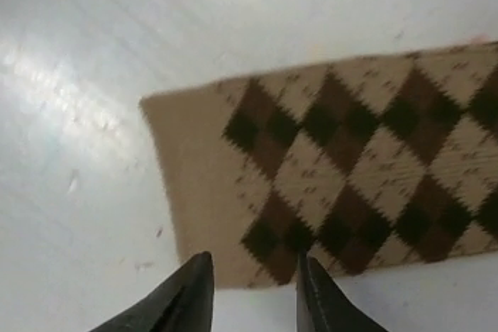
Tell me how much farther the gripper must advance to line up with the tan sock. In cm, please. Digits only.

6.2

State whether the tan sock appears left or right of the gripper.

right

